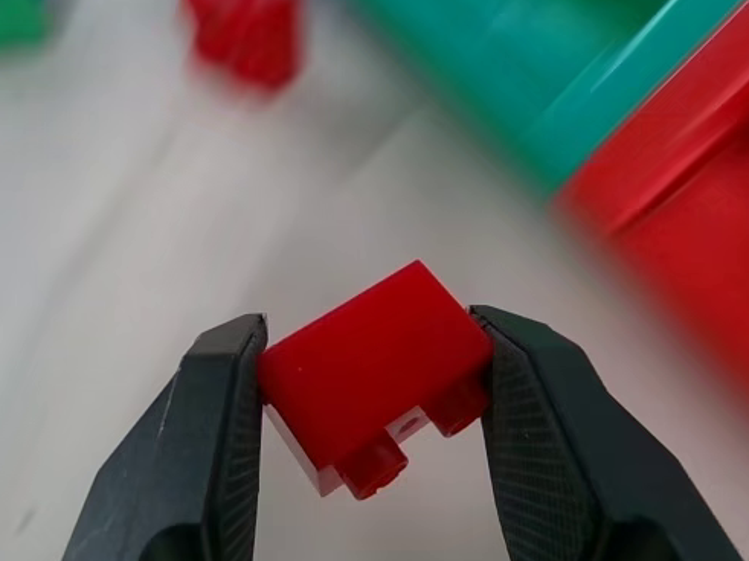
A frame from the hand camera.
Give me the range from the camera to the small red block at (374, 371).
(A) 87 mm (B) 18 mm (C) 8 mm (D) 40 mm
(A)
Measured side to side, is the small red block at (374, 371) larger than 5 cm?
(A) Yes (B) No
(B)
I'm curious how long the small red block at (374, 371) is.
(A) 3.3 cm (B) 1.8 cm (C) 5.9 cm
(A)
